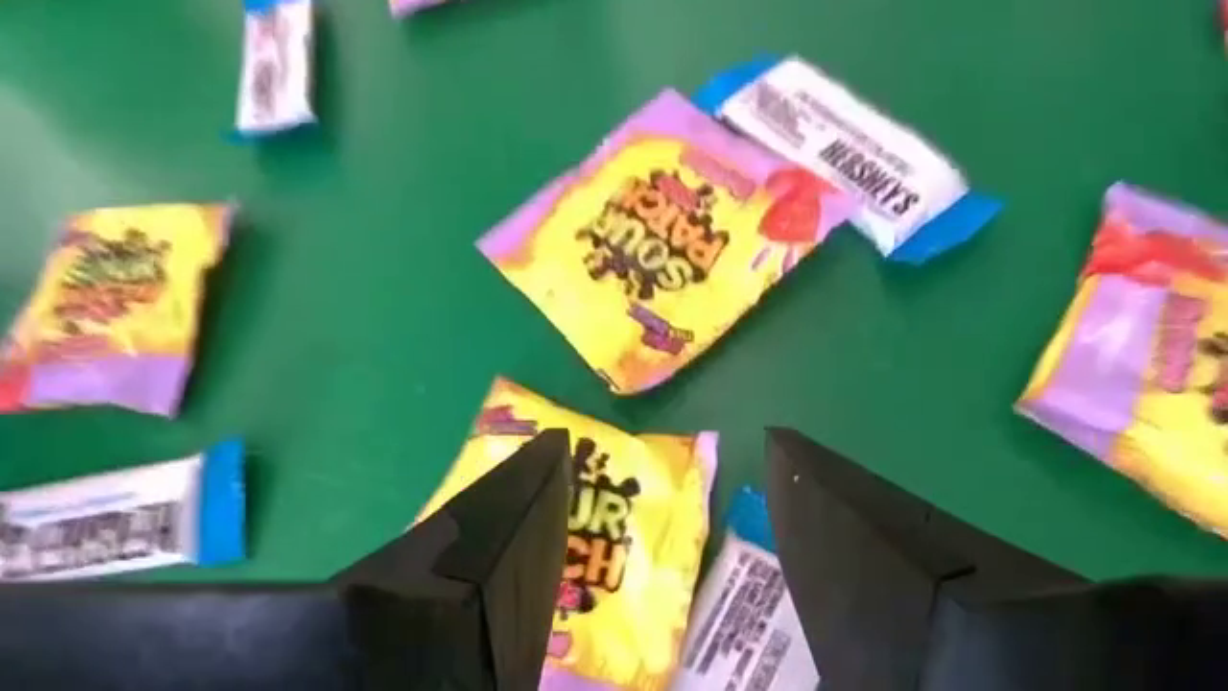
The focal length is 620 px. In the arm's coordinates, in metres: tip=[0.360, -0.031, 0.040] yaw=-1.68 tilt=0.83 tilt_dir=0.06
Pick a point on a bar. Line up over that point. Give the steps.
Bar: pixel (739, 624)
Going straight down, the gripper lands at: (694, 507)
Error right in the picture ≈ 0.009 m
Error up in the picture ≈ -0.024 m
Picture right, in the arm's axes = (cos(yaw), sin(yaw)) = (cos(-1.68), sin(-1.68)) = (-0.109, -0.994)
Picture up, in the arm's axes = (-sin(yaw), cos(yaw)) = (0.994, -0.109)
Move = error right × picture right + error up × picture up = 0.009 × (-0.109, -0.994) + (-0.024) × (0.994, -0.109) = (-0.025, -0.006) m
Goal = tip + move = (0.360, -0.031) + (-0.025, -0.006) = (0.335, -0.037) m
Distance to move = √((-0.025)² + (-0.006)²) = 0.026 m
Lined up before the move (within 0.02 m)? 0.026 ≥ 0.02, so no
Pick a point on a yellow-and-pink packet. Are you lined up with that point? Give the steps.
Yellow-and-pink packet: pixel (595, 548)
Going straight down, the gripper lands at: (694, 507)
Error right in the picture ≈ -0.022 m
Error up in the picture ≈ -0.007 m
Picture right, in the arm's axes = (cos(yaw), sin(yaw)) = (cos(-1.68), sin(-1.68)) = (-0.109, -0.994)
Picture up, in the arm's axes = (-sin(yaw), cos(yaw)) = (0.994, -0.109)
Move = error right × picture right + error up × picture up = -0.022 × (-0.109, -0.994) + (-0.007) × (0.994, -0.109) = (-0.005, 0.023) m
Goal = tip + move = (0.360, -0.031) + (-0.005, 0.023) = (0.355, -0.008) m
Distance to move = √((-0.005)² + 0.023²) = 0.024 m
Lined up (within 0.02 m)? 0.024 ≥ 0.02, so no
